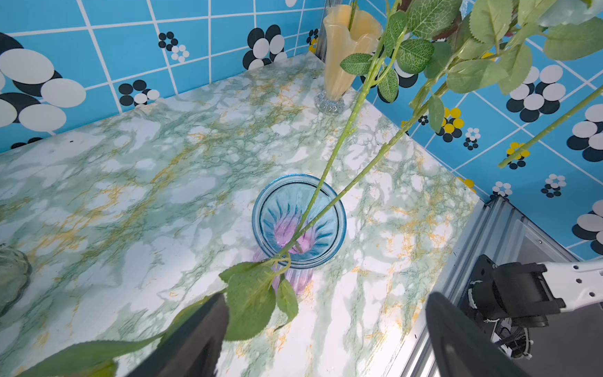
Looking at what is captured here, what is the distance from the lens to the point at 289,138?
59.7cm

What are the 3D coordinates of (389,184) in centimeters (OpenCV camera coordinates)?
(23.0, -1.2, 58.1)

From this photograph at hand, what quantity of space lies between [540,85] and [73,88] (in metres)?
0.95

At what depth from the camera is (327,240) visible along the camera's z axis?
253mm

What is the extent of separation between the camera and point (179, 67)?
1.852ft

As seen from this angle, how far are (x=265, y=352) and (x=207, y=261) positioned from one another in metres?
0.17

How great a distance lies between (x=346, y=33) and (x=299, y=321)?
0.52m

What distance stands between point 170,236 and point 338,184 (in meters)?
0.35

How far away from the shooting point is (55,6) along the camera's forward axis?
14.83 inches

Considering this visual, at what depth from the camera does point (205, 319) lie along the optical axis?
0.09 meters

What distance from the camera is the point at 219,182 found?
50.3 centimetres

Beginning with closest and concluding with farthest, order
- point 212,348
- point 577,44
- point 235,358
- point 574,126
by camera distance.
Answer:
1. point 212,348
2. point 577,44
3. point 235,358
4. point 574,126

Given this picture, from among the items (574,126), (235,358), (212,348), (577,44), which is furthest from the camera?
(574,126)

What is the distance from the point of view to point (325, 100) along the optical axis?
66.0 cm

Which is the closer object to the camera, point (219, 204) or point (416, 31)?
point (416, 31)

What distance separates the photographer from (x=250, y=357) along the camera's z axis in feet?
1.22

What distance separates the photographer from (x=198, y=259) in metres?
0.42

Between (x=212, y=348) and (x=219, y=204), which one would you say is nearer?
(x=212, y=348)

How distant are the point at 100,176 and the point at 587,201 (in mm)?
1049

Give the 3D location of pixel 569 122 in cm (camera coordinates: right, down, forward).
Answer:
(58.8, -13.3, 44.4)

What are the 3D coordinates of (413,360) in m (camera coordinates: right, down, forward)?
(0.195, 0.278, 0.402)

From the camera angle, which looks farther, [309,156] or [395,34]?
[309,156]

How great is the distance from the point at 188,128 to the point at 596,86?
855 millimetres
